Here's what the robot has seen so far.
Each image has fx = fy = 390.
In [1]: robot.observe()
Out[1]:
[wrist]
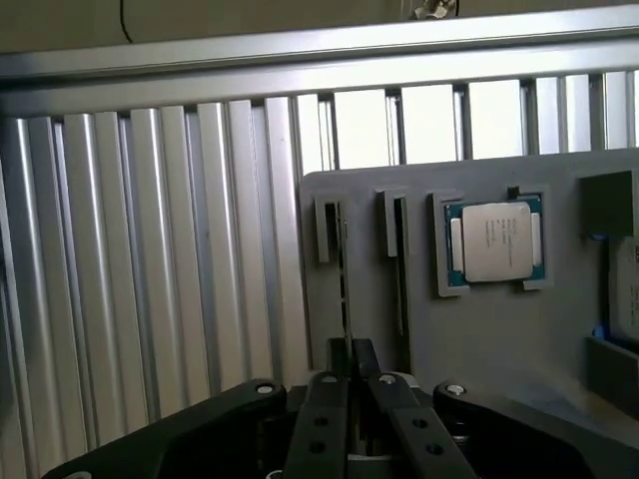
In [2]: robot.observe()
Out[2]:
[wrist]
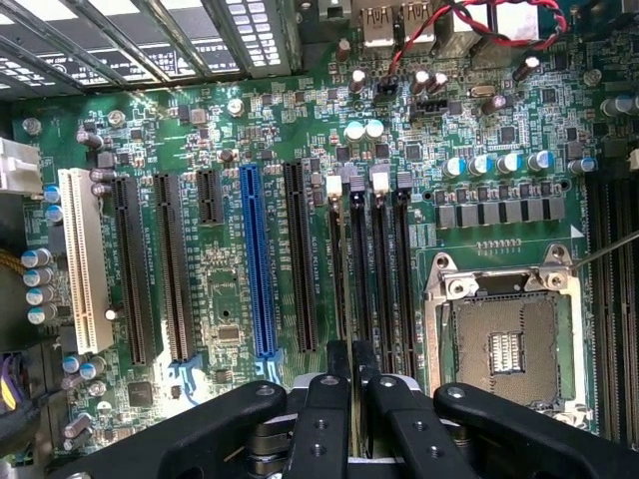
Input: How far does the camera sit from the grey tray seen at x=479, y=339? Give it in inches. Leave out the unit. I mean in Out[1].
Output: 9.1
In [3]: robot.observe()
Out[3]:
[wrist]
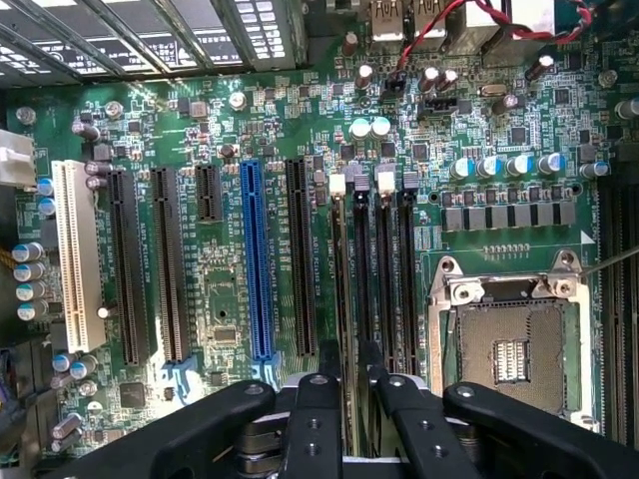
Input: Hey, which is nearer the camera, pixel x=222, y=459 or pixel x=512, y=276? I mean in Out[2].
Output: pixel x=222, y=459
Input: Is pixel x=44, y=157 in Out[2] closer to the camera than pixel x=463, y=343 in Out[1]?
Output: Yes.
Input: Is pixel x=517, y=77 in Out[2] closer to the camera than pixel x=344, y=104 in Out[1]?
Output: Yes.
